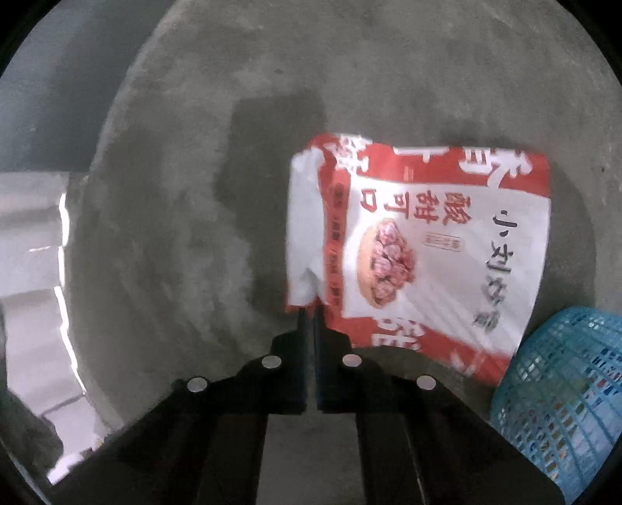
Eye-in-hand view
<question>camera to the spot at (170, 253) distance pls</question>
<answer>284 mm or so.</answer>
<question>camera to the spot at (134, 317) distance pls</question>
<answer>343 mm or so.</answer>
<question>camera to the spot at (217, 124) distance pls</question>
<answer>237 mm or so.</answer>
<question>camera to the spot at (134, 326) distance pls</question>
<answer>349 mm or so.</answer>
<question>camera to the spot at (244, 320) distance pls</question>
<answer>258 mm or so.</answer>
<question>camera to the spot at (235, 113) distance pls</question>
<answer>228 mm or so.</answer>
